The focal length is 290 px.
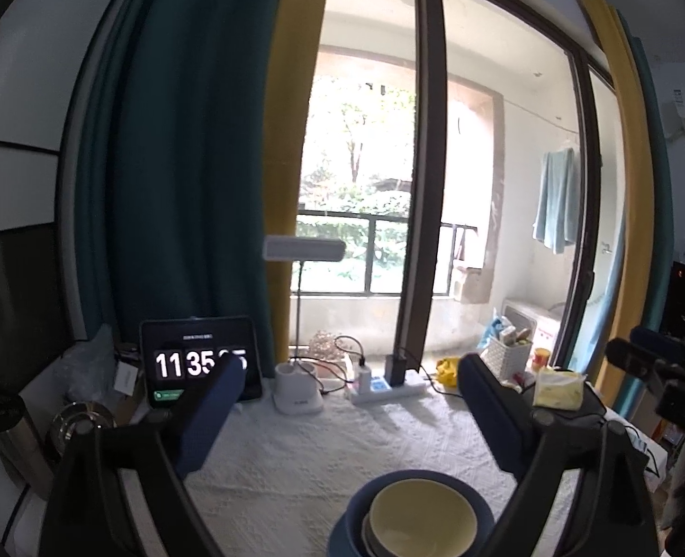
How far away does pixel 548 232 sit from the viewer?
1.617 metres

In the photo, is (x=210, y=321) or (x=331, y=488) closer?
(x=331, y=488)

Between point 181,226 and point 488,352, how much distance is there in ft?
2.608

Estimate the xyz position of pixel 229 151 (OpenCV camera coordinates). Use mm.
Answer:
(-201, -225, 454)

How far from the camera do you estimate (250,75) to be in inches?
15.92

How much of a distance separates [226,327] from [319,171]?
4.303 ft

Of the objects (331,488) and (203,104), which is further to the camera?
(203,104)

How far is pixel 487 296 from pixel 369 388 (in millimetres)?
2126

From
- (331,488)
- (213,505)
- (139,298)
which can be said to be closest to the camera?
(213,505)

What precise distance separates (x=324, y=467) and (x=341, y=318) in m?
1.643

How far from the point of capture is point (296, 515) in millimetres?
300

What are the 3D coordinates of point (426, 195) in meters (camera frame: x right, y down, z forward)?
(0.214, -0.211, 0.699)

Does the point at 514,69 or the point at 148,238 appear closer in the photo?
the point at 148,238

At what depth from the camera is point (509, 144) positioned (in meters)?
1.981

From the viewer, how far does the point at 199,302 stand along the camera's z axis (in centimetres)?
55.3

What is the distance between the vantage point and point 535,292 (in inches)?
89.46

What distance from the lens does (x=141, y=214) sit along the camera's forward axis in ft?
1.499

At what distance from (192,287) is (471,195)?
2.192 meters

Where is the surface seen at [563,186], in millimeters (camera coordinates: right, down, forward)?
(1423, -595, 1407)

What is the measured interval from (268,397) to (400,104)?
1725 mm

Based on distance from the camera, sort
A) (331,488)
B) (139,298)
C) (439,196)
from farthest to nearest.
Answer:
(439,196) > (139,298) > (331,488)

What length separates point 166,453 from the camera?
0.061 m

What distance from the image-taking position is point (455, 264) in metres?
2.334
